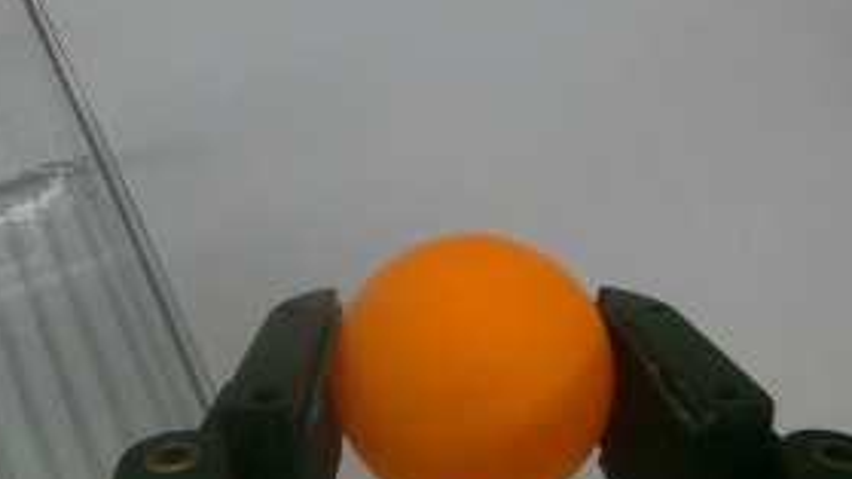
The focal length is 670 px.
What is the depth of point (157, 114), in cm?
23.0
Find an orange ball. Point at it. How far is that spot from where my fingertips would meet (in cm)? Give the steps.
Where the fingertips would meet: pixel (460, 346), depth ≈ 11.4 cm
Orange ball: pixel (471, 376), depth ≈ 7.8 cm
Ahead = object depth − fingertip depth = 7.8 − 11.4 = -3.6 cm
Right of the fingertips ≈ -0.2 cm
Down from the fingertips ≈ 0.1 cm
Straight-line distance = √(ahead² + right² + down²) = √((-3.6)² + (-0.2)² + 0.1²) = 3.6 cm
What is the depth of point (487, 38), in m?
0.279
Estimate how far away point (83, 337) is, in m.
0.192
